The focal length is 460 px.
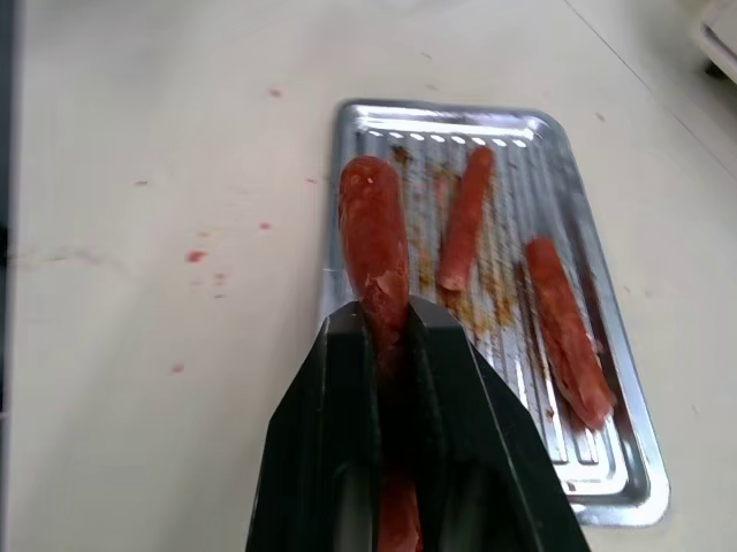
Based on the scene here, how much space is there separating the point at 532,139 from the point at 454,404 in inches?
9.78

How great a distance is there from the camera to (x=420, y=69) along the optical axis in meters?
0.30

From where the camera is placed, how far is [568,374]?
194 millimetres

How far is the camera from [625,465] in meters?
0.18

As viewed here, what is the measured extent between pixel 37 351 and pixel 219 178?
0.12 meters

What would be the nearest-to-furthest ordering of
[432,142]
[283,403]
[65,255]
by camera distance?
1. [283,403]
2. [65,255]
3. [432,142]

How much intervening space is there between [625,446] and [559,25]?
0.31 m

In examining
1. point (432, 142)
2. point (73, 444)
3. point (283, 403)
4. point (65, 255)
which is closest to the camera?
point (283, 403)

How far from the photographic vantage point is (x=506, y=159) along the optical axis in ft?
0.86

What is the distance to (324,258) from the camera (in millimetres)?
226

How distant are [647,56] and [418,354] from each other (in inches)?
14.45

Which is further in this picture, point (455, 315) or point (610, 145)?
point (610, 145)

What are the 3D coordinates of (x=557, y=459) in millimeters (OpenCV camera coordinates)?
(81, 76, 186)

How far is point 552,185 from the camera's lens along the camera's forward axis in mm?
255

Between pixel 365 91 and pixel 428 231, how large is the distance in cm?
11.2

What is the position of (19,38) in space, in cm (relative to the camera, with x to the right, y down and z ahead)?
(-22.4, -15.5, 29.3)

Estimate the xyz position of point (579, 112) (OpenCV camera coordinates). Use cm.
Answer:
(14.1, -10.6, 29.2)

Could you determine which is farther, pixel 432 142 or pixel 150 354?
pixel 432 142

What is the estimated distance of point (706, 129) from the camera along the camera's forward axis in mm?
290

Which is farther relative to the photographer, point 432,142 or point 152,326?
point 432,142

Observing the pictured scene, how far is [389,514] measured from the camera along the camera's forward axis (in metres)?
0.08

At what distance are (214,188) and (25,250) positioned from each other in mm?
94

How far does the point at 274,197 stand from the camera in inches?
9.59
